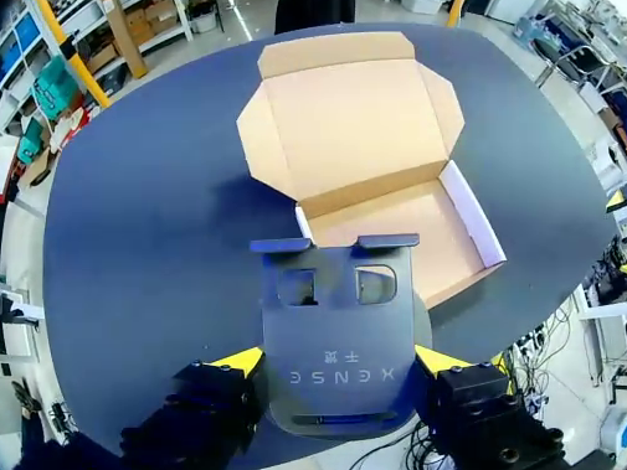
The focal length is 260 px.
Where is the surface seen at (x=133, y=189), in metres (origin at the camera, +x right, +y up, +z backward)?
(-0.273, 0.073, -0.325)

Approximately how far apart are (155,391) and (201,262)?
0.176 metres

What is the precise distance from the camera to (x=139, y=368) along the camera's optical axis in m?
0.244

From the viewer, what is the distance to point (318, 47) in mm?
232

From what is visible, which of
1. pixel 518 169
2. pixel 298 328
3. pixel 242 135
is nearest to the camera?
pixel 298 328

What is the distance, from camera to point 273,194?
309mm

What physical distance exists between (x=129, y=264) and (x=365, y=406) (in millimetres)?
336

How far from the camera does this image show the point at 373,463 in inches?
26.86

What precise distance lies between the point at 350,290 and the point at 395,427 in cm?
6.4

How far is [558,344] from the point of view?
86.8 centimetres

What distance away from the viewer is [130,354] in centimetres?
25.0

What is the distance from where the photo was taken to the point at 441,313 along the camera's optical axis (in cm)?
25.7

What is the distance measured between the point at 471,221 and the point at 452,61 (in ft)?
1.297

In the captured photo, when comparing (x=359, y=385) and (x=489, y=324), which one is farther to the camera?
(x=489, y=324)

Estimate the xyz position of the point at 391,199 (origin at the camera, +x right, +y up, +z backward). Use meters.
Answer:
(0.092, 0.044, -0.300)

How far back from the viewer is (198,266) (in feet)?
0.931

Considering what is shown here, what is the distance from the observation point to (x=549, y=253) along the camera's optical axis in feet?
0.893

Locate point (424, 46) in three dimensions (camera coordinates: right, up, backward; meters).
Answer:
(0.222, 0.417, -0.423)

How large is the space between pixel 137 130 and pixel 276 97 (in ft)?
1.026

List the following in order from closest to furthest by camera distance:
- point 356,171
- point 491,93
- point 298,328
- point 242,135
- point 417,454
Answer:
point 298,328 → point 242,135 → point 356,171 → point 491,93 → point 417,454

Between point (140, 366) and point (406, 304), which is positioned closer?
point (406, 304)

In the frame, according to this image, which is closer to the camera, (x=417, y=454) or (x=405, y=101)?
(x=405, y=101)

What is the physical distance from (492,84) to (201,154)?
0.564m
